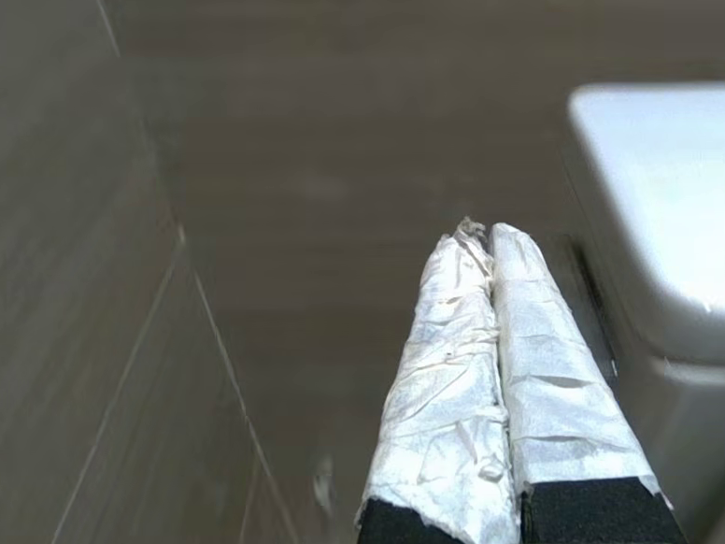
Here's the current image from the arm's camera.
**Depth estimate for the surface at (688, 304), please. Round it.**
8 in.

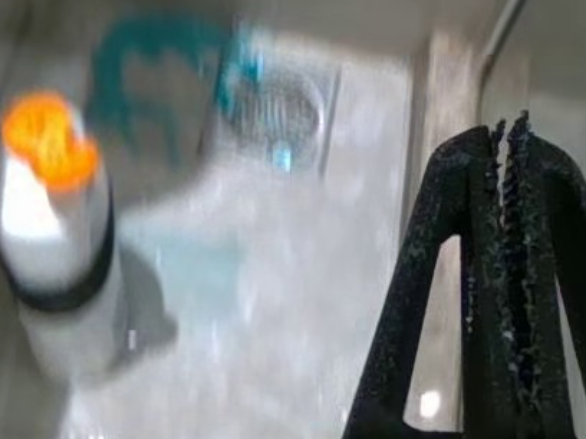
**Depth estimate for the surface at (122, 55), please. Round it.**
30 in.

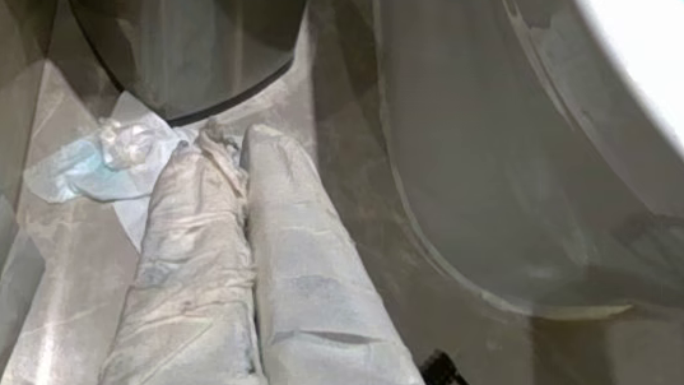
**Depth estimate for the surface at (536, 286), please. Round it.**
29 in.

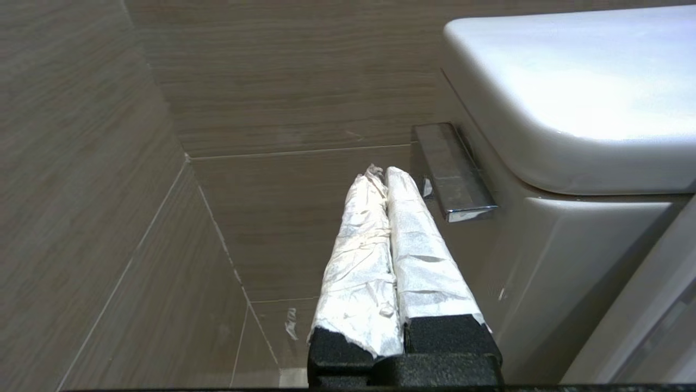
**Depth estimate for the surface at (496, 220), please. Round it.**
7 in.

